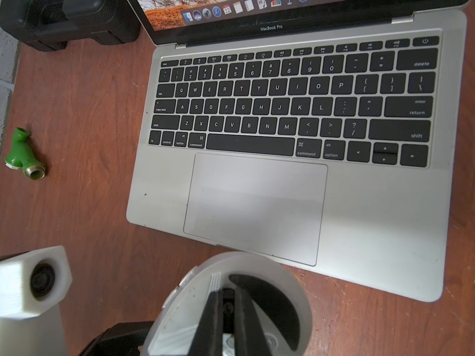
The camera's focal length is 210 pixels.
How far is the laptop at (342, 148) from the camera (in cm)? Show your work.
Physical span ≈ 31.2 cm
Edge pixels: (137, 147), (453, 150)
Apparent span = √((453 - 137)² + (150 - 147)²) = 316 px
Distance = focal length × physical span / apparent span = 210 × 31.2 / 316 = 20.7 cm
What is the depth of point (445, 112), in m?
0.169
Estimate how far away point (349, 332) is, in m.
0.179
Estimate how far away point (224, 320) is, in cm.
8.3
